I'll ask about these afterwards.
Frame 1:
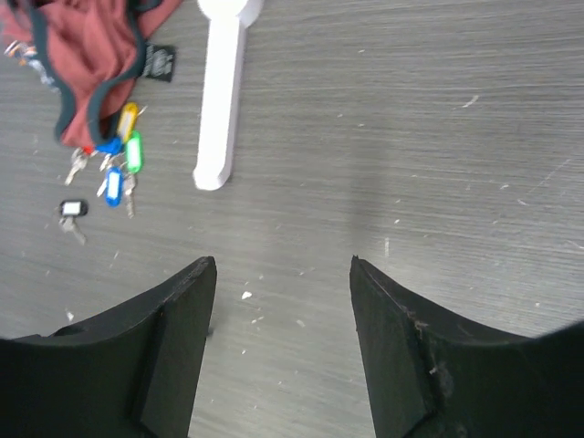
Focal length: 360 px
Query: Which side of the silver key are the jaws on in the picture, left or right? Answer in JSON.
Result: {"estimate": "right"}
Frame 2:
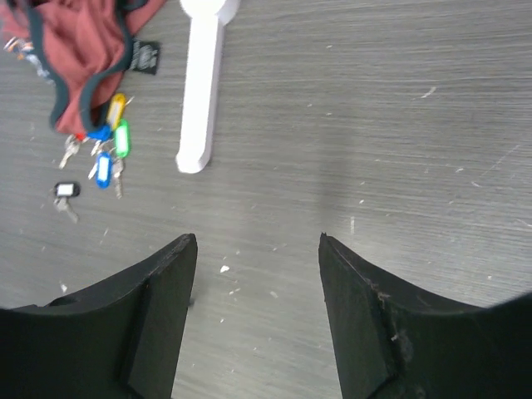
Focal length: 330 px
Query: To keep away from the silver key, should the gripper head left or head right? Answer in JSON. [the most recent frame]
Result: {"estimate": "right"}
